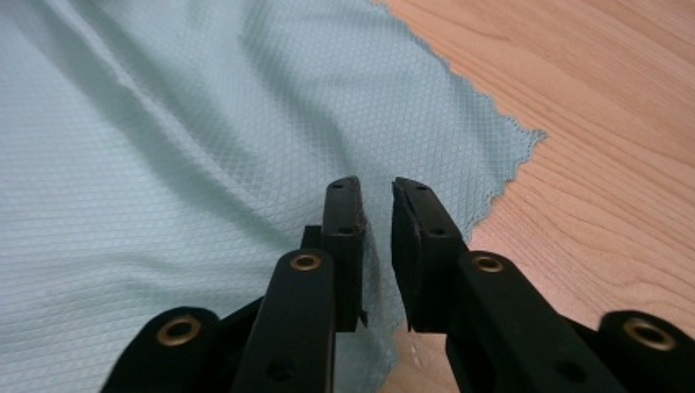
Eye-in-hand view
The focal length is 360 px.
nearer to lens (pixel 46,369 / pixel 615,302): Pixel 46,369
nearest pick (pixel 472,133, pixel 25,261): Pixel 25,261
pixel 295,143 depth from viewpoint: 0.145 metres
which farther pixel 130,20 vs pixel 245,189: Pixel 130,20
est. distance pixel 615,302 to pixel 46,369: 0.196 metres
